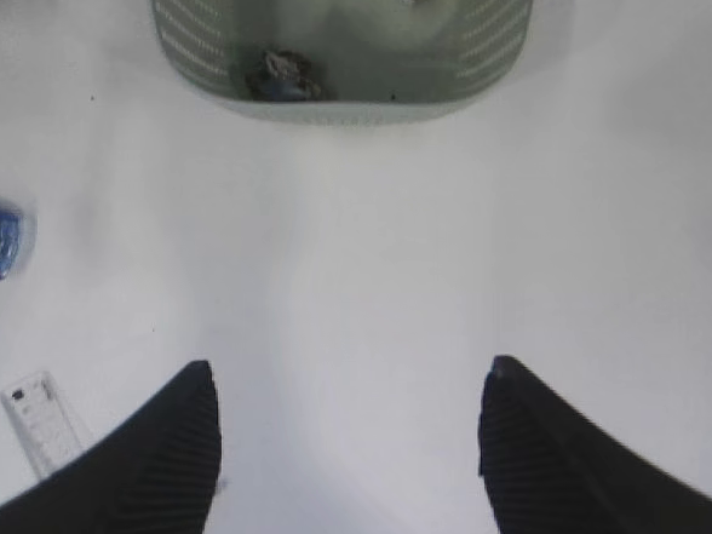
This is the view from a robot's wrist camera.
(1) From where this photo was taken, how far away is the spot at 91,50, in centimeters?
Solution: Its depth is about 31.7 cm.
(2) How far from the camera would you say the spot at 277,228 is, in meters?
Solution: 0.324 m.
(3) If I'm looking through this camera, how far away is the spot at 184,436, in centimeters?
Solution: Its depth is about 9.7 cm.
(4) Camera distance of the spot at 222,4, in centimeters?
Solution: Maybe 30.7 cm.
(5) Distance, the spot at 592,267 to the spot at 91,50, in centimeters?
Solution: The distance is about 29.6 cm.
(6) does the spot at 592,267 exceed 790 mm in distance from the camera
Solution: No.
